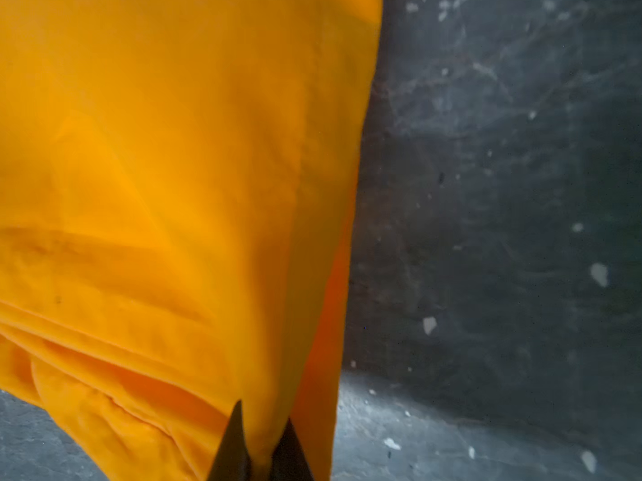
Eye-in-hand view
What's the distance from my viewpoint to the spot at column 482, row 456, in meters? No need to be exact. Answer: Around 0.12 m.
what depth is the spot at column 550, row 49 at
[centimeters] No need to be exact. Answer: Around 11 cm.
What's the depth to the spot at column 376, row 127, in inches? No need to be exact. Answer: Around 5 in.
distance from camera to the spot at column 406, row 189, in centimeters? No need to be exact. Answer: Around 12 cm.
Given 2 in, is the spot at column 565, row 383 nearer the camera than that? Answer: No.
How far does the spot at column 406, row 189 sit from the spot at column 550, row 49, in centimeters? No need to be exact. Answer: Around 6 cm.
